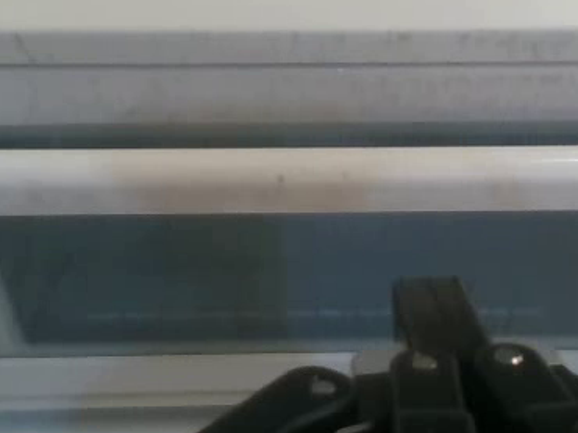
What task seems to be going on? The gripper seems to be approaching a pale fixture with a dark panel, perhaps to open it, though the exact task is unclear.
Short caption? Black gripper facing pale bars and dark panel
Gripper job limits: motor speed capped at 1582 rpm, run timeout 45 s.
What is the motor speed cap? The motor speed is capped at 1582 rpm.
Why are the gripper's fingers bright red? They aren't red; the gripper's fingers are black.
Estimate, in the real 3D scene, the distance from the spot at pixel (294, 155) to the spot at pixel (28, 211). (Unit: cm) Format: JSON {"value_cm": 9.3}
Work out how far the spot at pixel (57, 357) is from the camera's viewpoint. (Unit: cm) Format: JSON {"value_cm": 50.6}
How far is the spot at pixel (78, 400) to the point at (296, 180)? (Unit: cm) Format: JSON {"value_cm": 27.3}
